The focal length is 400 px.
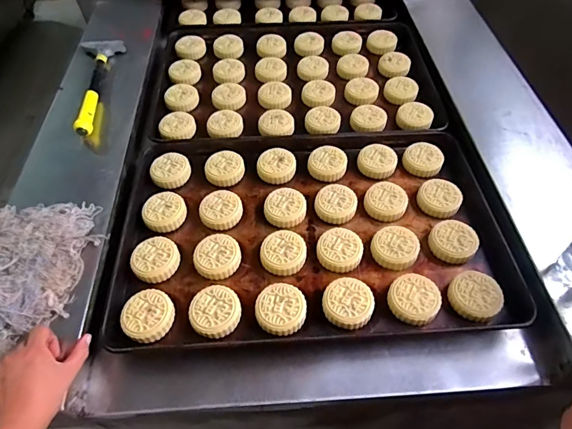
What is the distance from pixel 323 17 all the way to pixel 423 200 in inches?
25.68

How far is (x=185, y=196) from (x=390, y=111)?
453 millimetres

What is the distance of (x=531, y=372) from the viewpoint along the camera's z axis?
549 millimetres

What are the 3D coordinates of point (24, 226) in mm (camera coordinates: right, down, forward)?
(-381, 18, 580)

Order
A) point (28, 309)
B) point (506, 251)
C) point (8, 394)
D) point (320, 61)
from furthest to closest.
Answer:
1. point (320, 61)
2. point (506, 251)
3. point (28, 309)
4. point (8, 394)

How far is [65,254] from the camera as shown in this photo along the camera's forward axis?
588 mm

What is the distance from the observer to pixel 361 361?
1.853 feet

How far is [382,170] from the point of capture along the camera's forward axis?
2.390 ft

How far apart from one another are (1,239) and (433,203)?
0.662 metres

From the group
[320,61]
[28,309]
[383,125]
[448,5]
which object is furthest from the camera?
[448,5]

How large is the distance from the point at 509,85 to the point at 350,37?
14.94 inches

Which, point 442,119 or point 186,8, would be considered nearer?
point 442,119

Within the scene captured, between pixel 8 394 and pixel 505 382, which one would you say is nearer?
pixel 8 394

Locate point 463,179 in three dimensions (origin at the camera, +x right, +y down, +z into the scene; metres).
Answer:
(0.308, -0.061, 0.693)

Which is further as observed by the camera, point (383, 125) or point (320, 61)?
point (320, 61)

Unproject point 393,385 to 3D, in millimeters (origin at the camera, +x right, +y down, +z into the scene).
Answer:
(147, 232, 541)

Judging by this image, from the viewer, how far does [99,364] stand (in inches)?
22.59

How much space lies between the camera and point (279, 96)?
0.856m

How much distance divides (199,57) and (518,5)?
1286 mm

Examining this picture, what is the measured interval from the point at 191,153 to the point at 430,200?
0.444m

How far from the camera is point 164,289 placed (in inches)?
23.88

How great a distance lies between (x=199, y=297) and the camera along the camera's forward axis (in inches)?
22.41

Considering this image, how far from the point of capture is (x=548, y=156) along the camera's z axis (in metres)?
0.722
